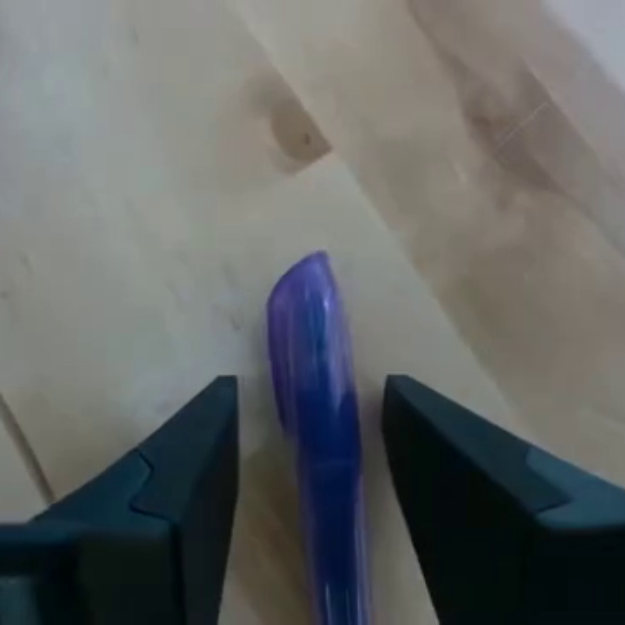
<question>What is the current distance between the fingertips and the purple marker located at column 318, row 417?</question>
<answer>About 11 mm.</answer>
